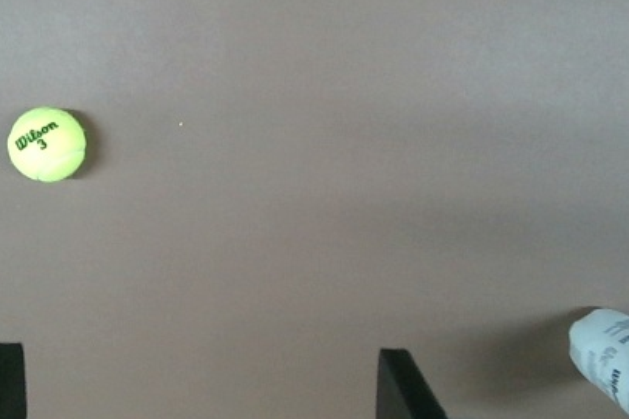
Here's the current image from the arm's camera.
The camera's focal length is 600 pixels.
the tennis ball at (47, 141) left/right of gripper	left
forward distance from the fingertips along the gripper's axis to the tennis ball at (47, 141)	14.4 inches
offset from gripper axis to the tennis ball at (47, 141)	6.3 inches to the left, 1.7 inches up
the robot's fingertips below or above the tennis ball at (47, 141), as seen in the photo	below
